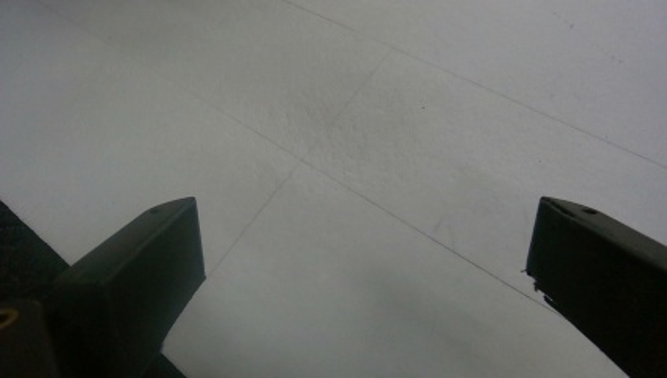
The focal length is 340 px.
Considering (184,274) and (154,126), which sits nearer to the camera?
(184,274)

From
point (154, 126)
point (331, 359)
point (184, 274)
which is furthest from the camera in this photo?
point (154, 126)

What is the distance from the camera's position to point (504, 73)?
19.5 cm

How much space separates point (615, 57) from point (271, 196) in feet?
0.685

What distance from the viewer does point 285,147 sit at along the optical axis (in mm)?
186

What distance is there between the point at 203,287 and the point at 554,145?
7.40 inches

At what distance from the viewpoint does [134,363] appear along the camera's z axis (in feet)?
0.208

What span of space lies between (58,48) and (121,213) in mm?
141

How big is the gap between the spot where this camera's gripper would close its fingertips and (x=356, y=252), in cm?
5.4

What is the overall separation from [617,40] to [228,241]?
0.807 ft

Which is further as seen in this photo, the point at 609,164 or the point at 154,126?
the point at 154,126

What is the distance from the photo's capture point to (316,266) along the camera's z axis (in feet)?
0.523

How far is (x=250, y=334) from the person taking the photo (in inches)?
5.91

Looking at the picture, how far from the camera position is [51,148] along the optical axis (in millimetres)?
198

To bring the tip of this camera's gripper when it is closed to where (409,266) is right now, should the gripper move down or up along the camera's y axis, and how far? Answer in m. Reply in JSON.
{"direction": "down", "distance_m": 0.029}

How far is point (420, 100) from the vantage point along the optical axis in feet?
0.630

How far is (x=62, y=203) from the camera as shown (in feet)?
0.601

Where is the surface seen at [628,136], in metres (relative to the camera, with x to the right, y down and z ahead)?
(0.151, -0.027, 0.173)

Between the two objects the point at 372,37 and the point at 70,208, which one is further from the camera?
the point at 372,37

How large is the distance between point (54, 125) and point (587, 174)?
0.297m

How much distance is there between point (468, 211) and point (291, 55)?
13.8 centimetres

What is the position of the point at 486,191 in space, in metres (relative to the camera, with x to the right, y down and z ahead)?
(0.076, 0.001, 0.167)

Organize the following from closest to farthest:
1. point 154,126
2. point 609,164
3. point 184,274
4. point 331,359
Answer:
point 184,274 → point 331,359 → point 609,164 → point 154,126

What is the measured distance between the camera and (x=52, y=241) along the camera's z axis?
0.175 meters

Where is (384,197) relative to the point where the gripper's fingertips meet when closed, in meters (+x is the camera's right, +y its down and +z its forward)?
(0.017, -0.002, 0.058)

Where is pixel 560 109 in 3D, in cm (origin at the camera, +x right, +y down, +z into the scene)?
(12.3, -4.3, 18.3)

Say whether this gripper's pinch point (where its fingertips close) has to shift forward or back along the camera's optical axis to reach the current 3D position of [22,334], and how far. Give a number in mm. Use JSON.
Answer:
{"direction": "back", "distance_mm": 66}
